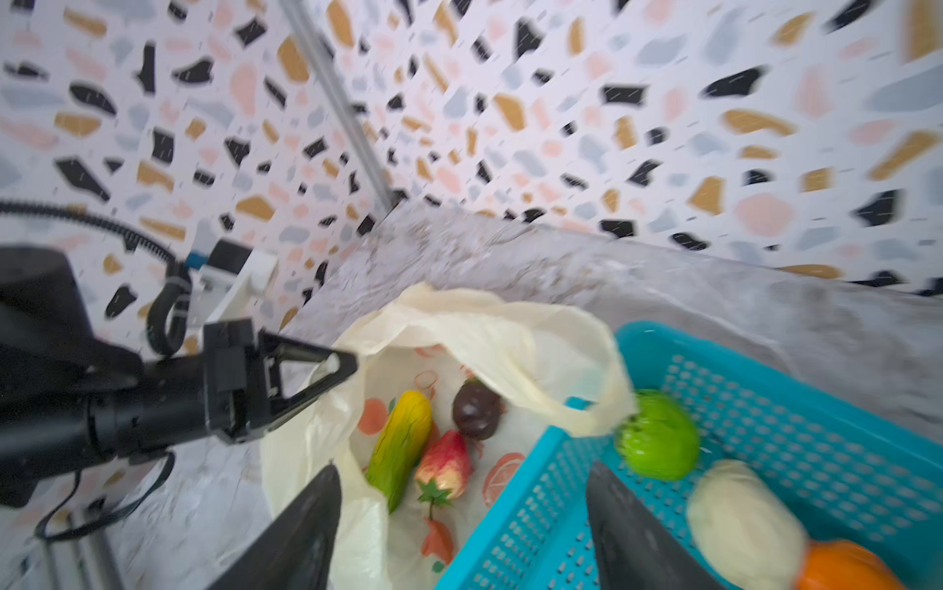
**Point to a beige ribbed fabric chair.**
not in the image

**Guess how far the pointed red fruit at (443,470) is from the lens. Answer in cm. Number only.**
33.7

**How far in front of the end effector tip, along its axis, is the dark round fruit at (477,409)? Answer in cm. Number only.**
21.2

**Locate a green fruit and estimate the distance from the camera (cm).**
(659,433), 28.9cm

